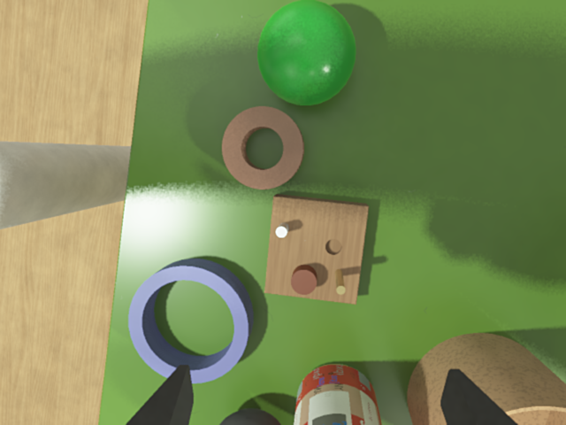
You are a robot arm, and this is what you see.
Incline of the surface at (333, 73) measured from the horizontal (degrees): 50
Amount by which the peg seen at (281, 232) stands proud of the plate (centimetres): 1.9
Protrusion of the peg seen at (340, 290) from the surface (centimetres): 4.0
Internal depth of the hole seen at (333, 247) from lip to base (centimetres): 0.5
